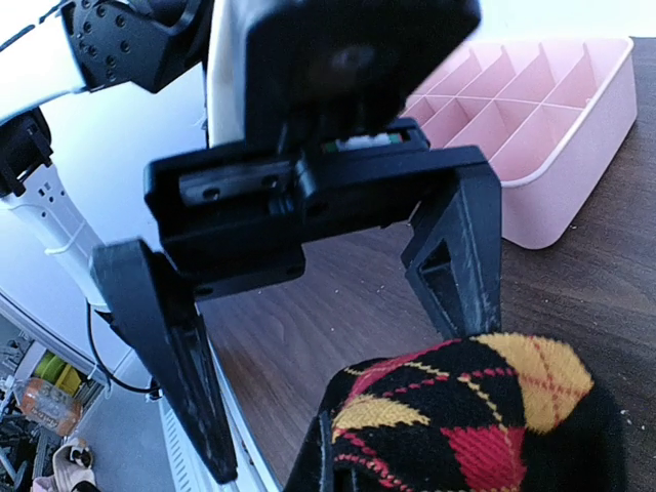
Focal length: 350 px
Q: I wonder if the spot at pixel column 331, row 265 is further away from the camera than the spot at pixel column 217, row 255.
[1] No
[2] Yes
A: [2] Yes
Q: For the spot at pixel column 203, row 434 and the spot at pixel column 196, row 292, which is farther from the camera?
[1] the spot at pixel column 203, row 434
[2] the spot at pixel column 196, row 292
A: [2] the spot at pixel column 196, row 292
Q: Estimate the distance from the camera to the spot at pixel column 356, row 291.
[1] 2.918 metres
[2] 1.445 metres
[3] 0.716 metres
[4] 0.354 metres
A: [4] 0.354 metres
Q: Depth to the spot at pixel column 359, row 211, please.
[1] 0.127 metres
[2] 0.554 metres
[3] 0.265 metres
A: [1] 0.127 metres
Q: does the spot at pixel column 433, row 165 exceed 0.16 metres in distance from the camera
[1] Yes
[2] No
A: [2] No
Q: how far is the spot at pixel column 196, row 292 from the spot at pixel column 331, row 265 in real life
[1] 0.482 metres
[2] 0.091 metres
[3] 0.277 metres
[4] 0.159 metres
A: [3] 0.277 metres
